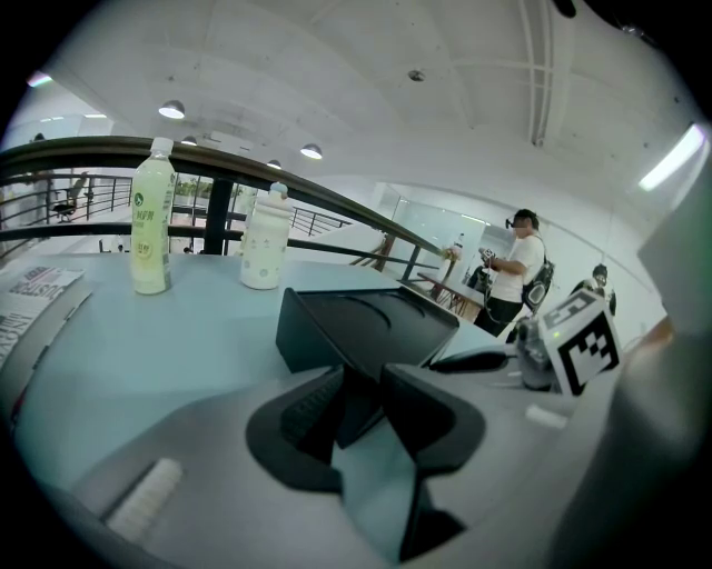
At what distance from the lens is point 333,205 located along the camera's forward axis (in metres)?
0.63

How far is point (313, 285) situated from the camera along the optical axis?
403 millimetres

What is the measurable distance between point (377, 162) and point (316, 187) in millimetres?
3717

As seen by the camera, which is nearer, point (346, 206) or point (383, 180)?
point (346, 206)

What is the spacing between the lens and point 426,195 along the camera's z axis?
4.14 metres

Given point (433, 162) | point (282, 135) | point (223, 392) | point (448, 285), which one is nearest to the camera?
point (223, 392)

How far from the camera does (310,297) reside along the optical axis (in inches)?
7.34

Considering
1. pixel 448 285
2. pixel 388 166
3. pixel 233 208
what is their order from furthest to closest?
pixel 233 208, pixel 388 166, pixel 448 285

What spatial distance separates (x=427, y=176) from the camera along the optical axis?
2.69m

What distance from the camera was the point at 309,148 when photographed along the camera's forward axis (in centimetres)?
292.3

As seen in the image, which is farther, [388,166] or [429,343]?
[388,166]

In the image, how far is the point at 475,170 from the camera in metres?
2.16

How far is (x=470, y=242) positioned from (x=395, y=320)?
15.421 feet

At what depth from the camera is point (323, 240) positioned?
2332 millimetres

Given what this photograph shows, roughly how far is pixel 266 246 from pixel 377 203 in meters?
4.21

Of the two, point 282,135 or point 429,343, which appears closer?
point 429,343

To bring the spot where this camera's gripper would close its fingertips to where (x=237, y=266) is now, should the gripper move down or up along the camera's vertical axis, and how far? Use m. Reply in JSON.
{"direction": "up", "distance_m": 0.095}

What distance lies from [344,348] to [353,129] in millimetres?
5153

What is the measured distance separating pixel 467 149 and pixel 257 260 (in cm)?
365.1

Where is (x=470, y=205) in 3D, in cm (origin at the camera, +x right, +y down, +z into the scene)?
(263.8, -190.1, 338.8)

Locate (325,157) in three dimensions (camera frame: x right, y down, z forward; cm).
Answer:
(-106.4, -389.2, 436.2)

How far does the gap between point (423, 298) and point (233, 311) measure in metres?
0.32

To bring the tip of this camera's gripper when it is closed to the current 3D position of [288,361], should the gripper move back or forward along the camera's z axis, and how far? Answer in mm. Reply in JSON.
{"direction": "forward", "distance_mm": 57}

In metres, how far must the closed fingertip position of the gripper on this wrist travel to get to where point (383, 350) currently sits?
0.04

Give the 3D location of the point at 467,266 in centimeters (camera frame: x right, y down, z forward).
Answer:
(280.6, -46.4, 392.5)

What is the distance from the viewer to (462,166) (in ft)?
7.50

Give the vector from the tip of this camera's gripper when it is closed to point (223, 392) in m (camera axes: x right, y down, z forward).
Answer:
(-0.134, 0.047, 0.002)
